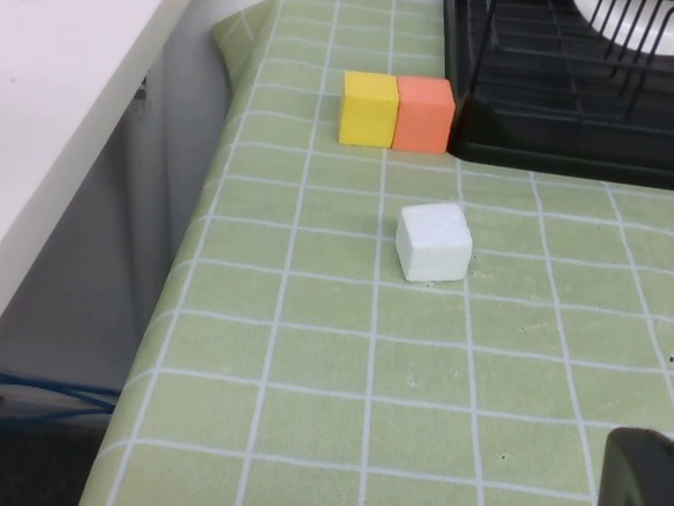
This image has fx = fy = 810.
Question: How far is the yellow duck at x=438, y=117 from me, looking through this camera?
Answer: not in this picture

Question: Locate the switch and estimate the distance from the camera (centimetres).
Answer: not in frame

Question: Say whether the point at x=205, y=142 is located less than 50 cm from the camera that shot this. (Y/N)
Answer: N

